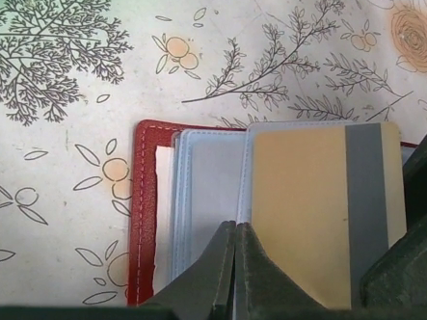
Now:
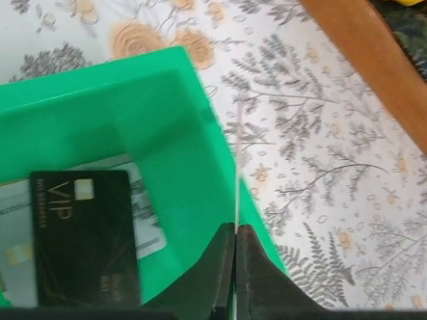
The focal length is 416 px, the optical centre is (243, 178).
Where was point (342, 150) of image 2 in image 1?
out of view
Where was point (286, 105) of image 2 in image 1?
out of view
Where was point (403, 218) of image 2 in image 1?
out of view
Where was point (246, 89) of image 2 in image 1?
out of view
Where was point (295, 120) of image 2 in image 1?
out of view
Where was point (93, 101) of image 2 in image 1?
out of view
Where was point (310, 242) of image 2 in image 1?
out of view
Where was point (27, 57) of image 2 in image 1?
out of view
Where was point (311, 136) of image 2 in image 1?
out of view
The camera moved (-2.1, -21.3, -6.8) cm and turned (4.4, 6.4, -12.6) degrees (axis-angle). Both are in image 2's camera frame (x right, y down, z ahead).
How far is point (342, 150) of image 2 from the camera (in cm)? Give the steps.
Same point in image 1: out of view, so can't triangulate
Estimated depth: about 36.2 cm
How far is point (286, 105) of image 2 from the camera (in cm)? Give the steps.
Same point in image 1: out of view, so can't triangulate
Estimated depth: about 33.3 cm
